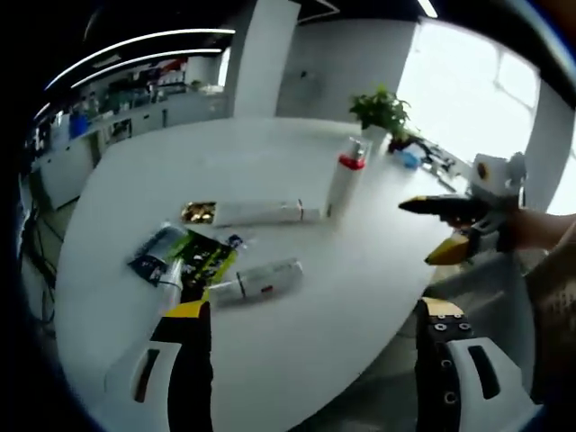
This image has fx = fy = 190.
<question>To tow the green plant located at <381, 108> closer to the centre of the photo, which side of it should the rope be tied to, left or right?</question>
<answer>left</answer>
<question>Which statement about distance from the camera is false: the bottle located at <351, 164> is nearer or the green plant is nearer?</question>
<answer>the green plant is nearer</answer>
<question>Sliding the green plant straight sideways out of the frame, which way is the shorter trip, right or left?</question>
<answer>right</answer>
